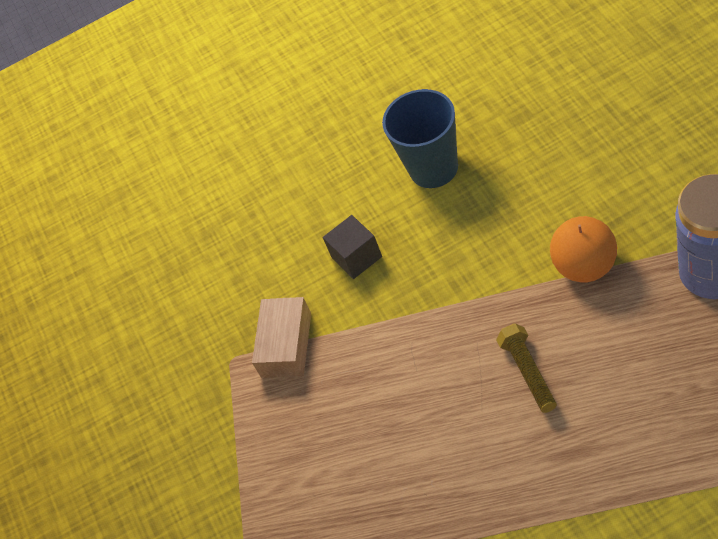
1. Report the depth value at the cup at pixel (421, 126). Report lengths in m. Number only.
1.33
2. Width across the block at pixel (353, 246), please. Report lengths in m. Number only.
0.05
